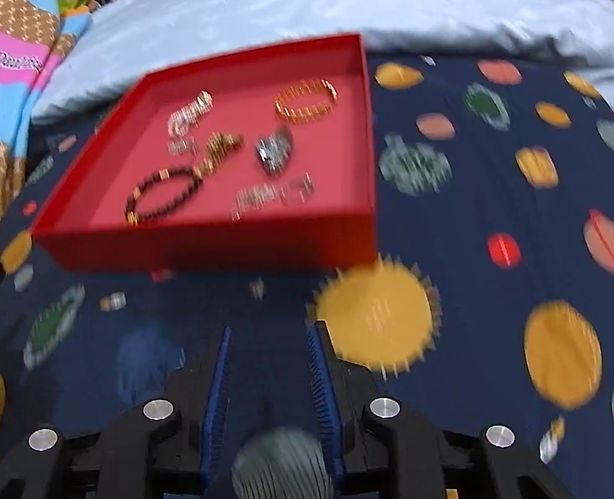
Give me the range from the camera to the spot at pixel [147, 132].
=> approx. 370 millimetres
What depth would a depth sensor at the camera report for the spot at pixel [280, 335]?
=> approx. 203 millimetres
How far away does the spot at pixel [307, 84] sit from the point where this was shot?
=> approx. 352 millimetres
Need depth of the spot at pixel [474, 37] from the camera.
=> approx. 349 millimetres
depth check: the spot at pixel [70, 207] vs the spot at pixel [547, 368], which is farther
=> the spot at pixel [70, 207]
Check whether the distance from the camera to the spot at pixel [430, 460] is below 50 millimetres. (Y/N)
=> N
